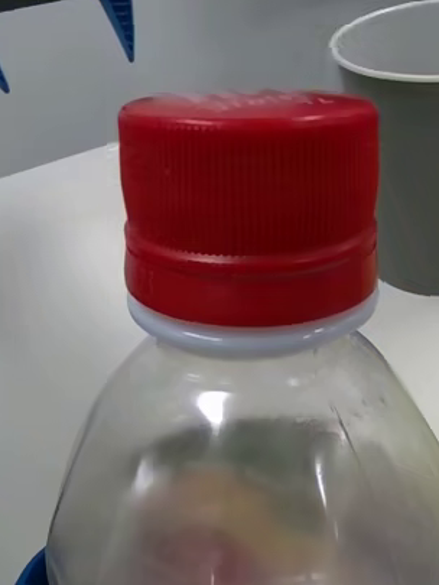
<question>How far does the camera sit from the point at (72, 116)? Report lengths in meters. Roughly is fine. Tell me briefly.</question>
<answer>The depth is 1.8 metres.</answer>
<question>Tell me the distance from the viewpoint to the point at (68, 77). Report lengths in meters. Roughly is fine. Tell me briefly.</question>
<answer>Somewhere near 1.8 metres.</answer>
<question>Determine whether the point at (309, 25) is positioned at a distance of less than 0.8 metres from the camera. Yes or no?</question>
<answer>No.</answer>
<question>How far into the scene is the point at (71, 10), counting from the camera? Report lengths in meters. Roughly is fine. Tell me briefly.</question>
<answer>Somewhere near 1.7 metres.</answer>
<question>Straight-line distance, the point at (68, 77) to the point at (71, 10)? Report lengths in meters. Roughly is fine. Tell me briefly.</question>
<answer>~0.2 metres</answer>
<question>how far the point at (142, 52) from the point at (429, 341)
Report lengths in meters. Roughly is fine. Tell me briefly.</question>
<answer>Best guess: 1.5 metres.</answer>
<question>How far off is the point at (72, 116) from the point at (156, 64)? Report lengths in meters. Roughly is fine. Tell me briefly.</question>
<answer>Roughly 0.3 metres in a straight line.</answer>
